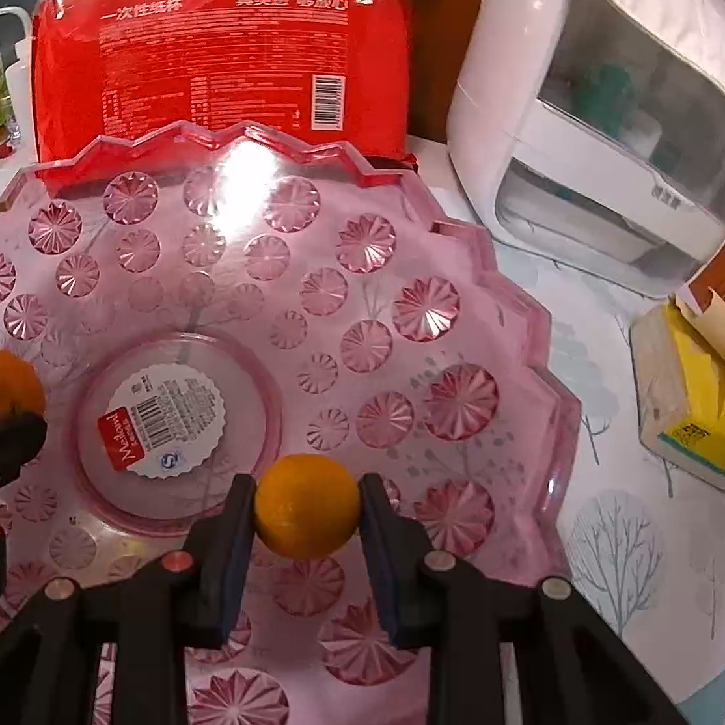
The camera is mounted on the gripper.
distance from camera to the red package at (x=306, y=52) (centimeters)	19.5
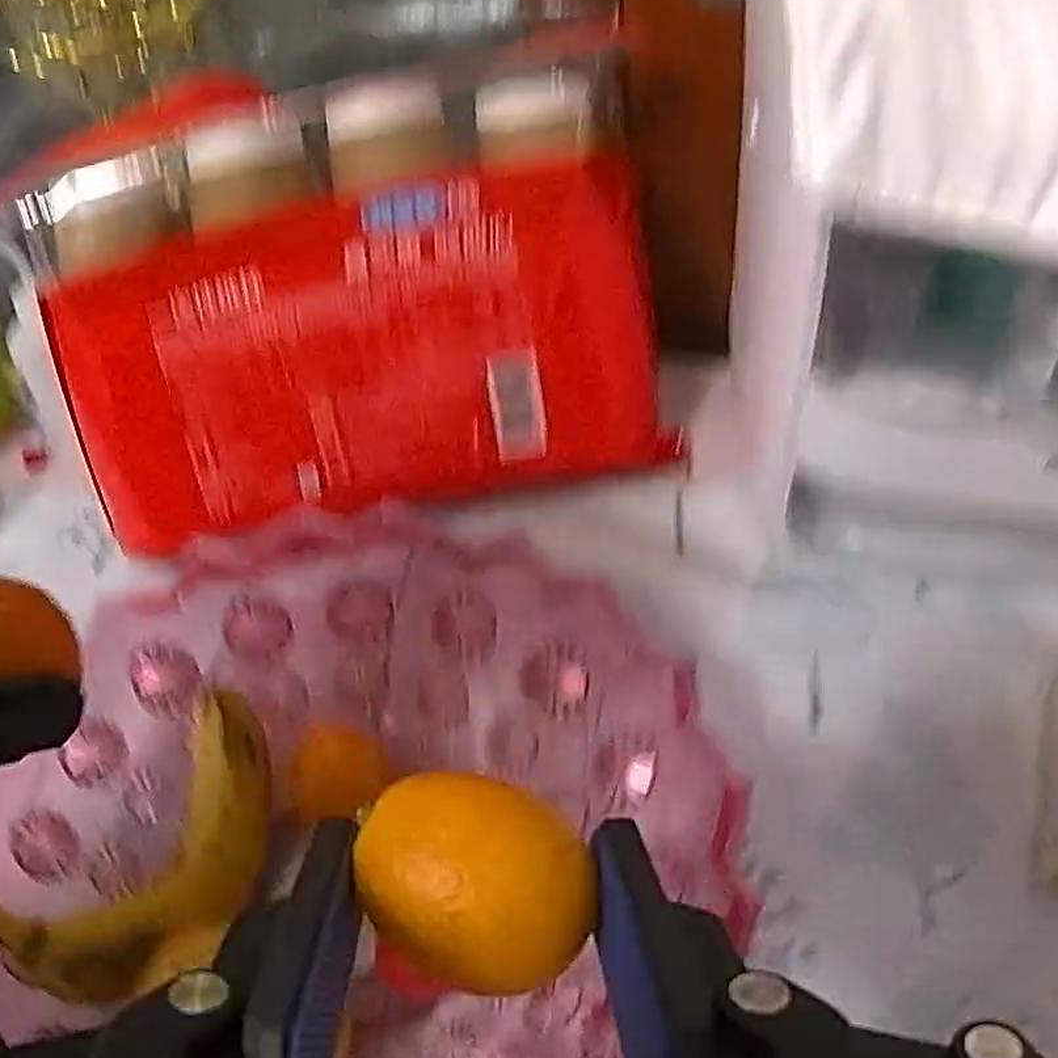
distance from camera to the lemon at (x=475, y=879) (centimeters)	10.0
